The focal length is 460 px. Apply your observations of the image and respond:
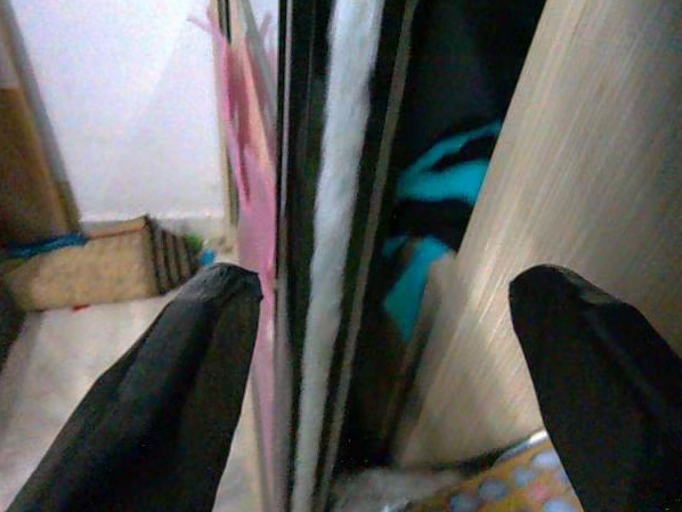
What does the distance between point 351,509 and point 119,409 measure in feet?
1.615

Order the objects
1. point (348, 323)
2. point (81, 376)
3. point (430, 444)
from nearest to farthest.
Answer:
point (348, 323) < point (430, 444) < point (81, 376)

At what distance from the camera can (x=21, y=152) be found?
95.0 centimetres

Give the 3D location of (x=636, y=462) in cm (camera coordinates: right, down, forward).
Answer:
(4.0, 2.8, 6.2)

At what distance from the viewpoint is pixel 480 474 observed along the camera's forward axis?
1.585 ft

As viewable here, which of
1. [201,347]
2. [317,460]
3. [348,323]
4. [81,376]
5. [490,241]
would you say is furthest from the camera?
[81,376]

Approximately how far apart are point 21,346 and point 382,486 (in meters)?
0.820

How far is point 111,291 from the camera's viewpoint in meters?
1.036

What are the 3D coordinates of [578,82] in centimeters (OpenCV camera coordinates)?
(12.8, -9.3, 24.8)

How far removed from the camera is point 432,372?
0.413 meters

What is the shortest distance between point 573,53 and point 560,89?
19 millimetres

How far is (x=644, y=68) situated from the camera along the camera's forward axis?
0.241 m

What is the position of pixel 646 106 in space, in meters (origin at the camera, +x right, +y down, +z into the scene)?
(0.170, -0.083, 0.255)

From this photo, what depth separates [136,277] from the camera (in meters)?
1.041

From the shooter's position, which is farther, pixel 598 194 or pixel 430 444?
pixel 430 444

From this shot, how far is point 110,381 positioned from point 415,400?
1.371 feet

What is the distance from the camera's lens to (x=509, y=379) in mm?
423

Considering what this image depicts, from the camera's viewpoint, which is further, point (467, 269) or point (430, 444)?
point (430, 444)

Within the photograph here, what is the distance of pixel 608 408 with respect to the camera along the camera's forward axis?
0.067 m

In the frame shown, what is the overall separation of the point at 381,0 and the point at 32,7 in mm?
1030

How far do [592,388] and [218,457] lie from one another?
0.061 metres

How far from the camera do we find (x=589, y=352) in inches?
2.82

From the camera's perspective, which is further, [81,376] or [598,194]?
[81,376]
